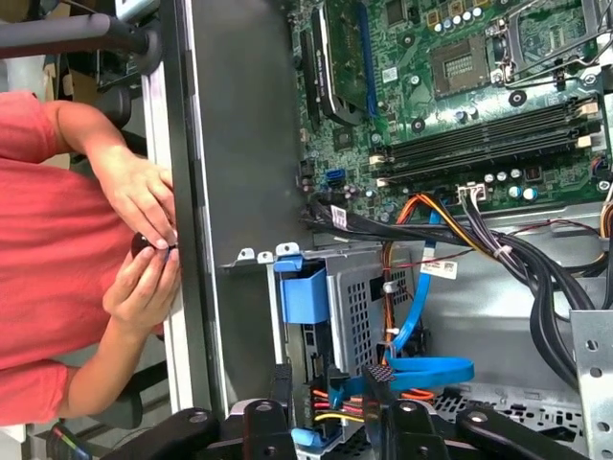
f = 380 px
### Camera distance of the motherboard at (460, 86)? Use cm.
30 cm

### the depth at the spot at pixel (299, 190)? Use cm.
38 cm

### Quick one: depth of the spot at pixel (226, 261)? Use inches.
10 in

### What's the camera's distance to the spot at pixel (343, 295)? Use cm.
23 cm

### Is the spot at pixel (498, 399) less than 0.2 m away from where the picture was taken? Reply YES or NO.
NO

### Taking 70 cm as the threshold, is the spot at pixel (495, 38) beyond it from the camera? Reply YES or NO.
NO

